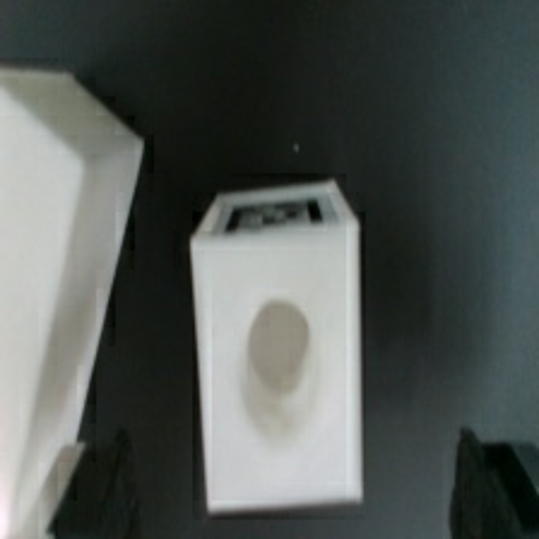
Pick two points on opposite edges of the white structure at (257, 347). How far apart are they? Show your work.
Real size ~ 3.1 cm
Opposite edges: (197, 351), (358, 341)
Apparent size = sqrt((358 - 197)**2 + (351 - 341)**2) = 161 px
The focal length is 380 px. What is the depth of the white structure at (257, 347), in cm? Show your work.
Depth = focal length * real size / apparent size = 380 * 3.1 / 161 = 7.3 cm
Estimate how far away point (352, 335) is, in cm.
7.3
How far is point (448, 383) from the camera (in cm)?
10.5
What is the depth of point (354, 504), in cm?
11.1
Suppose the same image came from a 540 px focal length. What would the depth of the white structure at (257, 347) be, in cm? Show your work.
Depth = focal length * real size / apparent size = 540 * 3.1 / 161 = 10.4 cm
